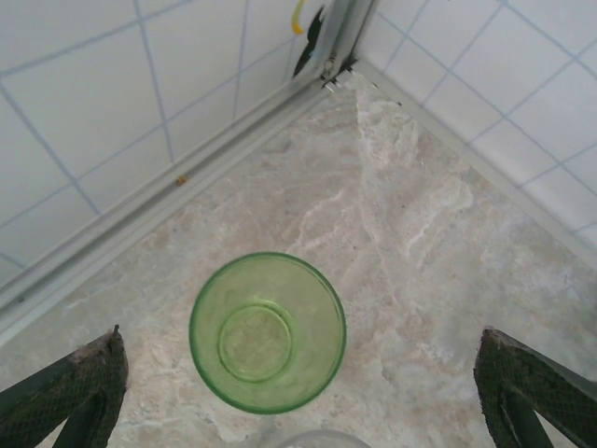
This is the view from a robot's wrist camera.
[request] Estimate the distance that separates the metal corner post located at (340, 37) and the upright bright green cup located at (268, 331).
[reply] 325 mm.
[request] How far apart, point to point, are the point at (473, 57) and the point at (447, 401)?
[reply] 314 mm.
[request] How far is the point at (409, 83) from me, looking through this camera?
[reply] 419 mm.
[request] Taking depth into account, what's the distance between the point at (373, 142) and the point at (494, 77)?
[reply] 130 mm.
[request] What distance separates the point at (473, 57) from the camera?
[reply] 353 mm.
